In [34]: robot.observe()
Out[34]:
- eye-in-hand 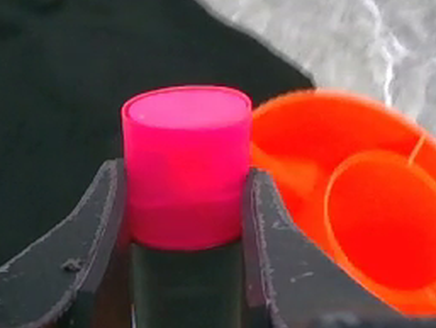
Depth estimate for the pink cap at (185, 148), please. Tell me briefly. It's roughly 127mm from the lens.
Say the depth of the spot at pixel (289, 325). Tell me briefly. About 67mm.
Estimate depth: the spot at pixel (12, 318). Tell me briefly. Estimated at 71mm.
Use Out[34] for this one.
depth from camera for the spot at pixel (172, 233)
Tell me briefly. Somewhere near 134mm.
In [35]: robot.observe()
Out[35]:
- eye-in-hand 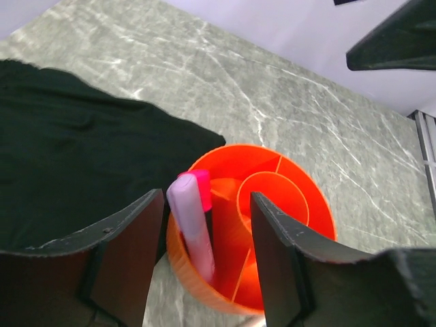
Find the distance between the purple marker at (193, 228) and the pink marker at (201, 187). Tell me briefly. Looks like 33mm.
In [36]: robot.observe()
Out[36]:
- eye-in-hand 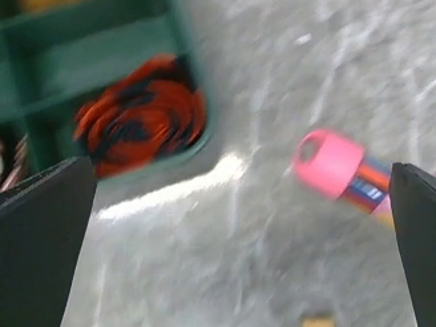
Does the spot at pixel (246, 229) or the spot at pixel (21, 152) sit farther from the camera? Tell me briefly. My answer is the spot at pixel (246, 229).
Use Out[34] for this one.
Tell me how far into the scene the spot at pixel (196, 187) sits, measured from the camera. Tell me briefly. 130mm from the camera.
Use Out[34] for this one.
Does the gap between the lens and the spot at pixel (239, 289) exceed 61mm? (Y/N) Y
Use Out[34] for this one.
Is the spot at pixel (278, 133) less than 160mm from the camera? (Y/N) N
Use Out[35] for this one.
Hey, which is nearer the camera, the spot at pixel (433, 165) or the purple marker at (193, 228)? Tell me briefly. It looks like the purple marker at (193, 228) is nearer.
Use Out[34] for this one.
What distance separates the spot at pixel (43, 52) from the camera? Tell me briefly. Roughly 356mm.
